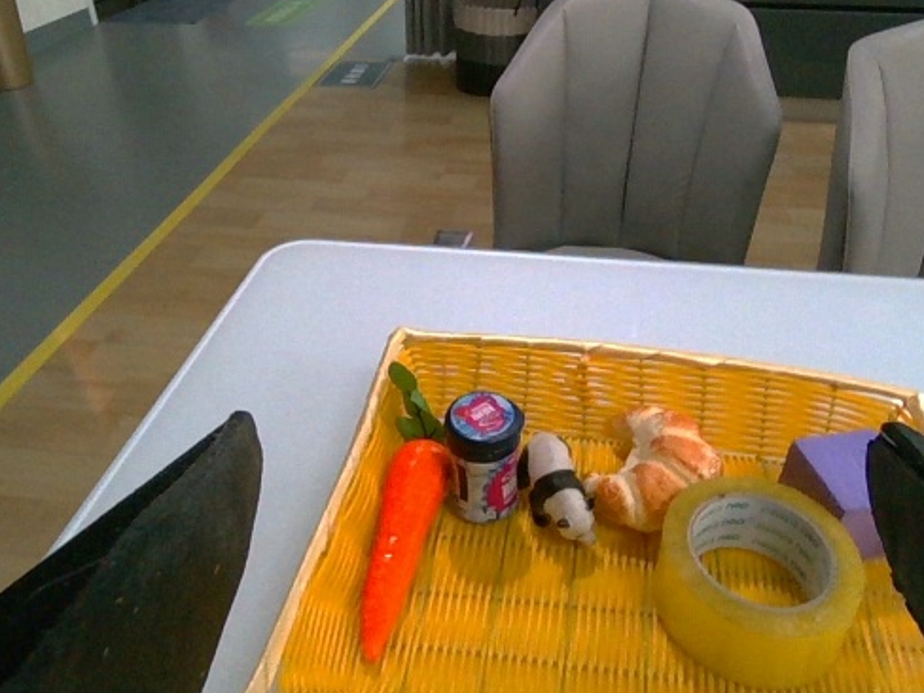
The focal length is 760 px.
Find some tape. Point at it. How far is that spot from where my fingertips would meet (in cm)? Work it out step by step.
Where the fingertips would meet: at (553, 444), depth ≈ 10.2 cm
Tape: at (735, 637), depth ≈ 39.5 cm
Forward = object depth - fingertip depth = 39.5 - 10.2 = 29.3 cm
Right of the fingertips ≈ 12.2 cm
Down from the fingertips ≈ 16.4 cm
Distance = √(forward² + right² + down²) = √(29.3² + 12.2² + 16.4²) = 35.7 cm
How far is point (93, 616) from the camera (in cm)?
6.6
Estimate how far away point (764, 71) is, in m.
1.001
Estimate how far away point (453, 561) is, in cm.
48.0
